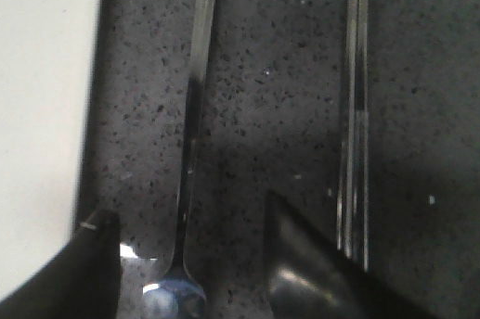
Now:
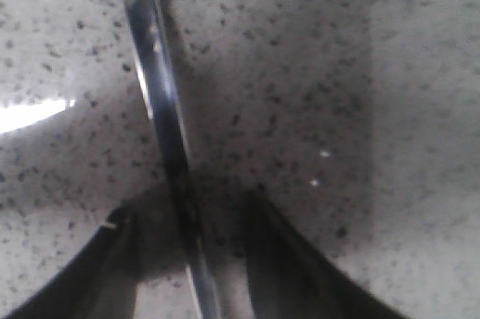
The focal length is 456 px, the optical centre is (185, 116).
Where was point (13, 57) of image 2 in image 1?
[433, 16]
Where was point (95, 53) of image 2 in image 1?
out of view
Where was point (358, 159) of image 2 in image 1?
out of view
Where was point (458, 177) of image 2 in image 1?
out of view
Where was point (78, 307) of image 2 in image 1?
on the gripper
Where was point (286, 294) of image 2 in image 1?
on the gripper
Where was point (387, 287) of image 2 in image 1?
out of view
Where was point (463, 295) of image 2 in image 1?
out of view
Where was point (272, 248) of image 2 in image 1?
on the gripper
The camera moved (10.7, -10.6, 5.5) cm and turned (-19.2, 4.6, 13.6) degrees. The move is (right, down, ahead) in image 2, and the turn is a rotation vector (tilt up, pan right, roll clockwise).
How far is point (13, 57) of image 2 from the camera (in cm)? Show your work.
Match in image 1: (433, 16)
Lens distortion: small
Corrected for the turn = (433, 16) rotated by (19.2, -4.6, -13.6) degrees = (371, -217)
Shift in x = 371 - 13 = 358 px
Pixels from centre = 371 - 185 = 186 px
Depth = (focal length · move right - pixels from centre · move ahead) / shift = (456 · 10.7 - 186 · 5.5) / 358 = (4879.2 - 1023) / 358 = 3856.2 / 358 = 10.8 cm
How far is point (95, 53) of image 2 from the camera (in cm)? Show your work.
Match in image 1: out of view, so can't triangulate
Depth by eye ≈ 11.0 cm
